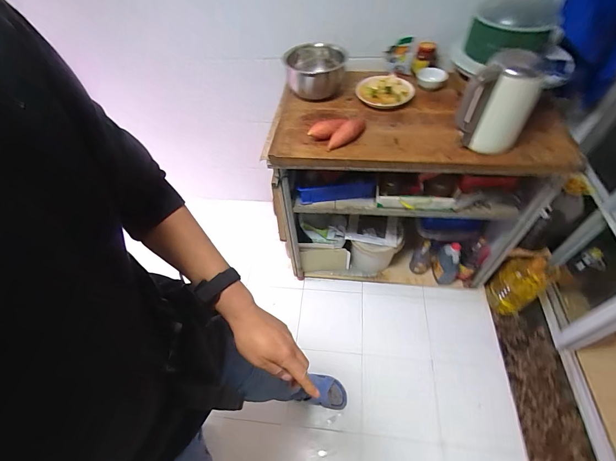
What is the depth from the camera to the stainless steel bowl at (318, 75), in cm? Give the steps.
Edges: (282, 59), (347, 59)
Real size across the view ≈ 24.0 cm
Size in the image = 347 − 282 = 65 px
Focal length ≈ 310 px
Depth = focal length × real size / size in the image = 310 × 24.0 / 65 = 114.5 cm
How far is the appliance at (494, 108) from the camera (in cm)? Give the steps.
Edges: (525, 49), (472, 151)
Real size across the view ≈ 30.9 cm
Size in the image = √((525 − 472)² + (151 − 49)²) = 115 px
Depth = focal length × real size / size in the image = 310 × 30.9 / 115 = 83.3 cm
